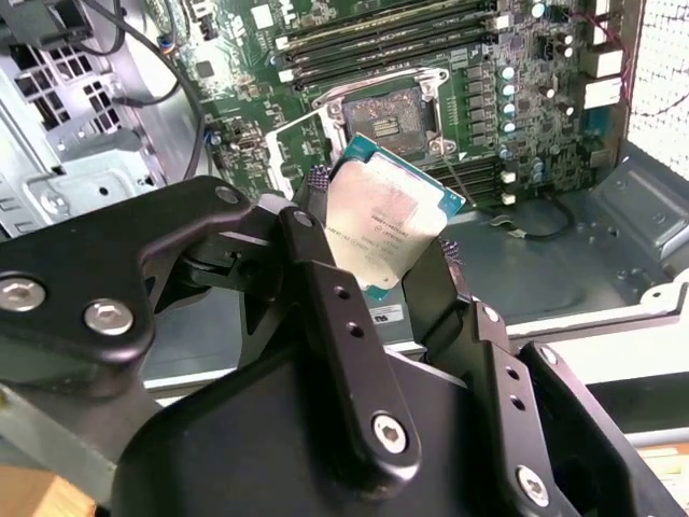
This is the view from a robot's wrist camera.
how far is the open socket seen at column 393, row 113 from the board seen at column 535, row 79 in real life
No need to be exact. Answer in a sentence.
I get 11 cm.
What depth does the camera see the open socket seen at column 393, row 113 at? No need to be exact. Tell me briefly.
Roughly 32 cm.
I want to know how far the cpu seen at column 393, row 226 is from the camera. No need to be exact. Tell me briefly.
15 cm or so.
